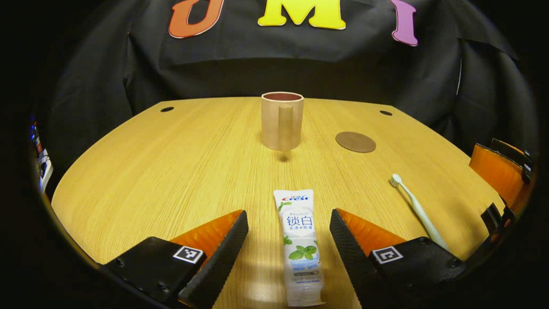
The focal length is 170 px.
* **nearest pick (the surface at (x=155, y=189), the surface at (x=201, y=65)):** surface at (x=155, y=189)
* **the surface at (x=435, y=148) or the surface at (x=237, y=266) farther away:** surface at (x=435, y=148)
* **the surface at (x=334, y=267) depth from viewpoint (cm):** 13
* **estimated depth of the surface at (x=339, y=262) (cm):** 14
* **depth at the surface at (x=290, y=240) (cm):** 14
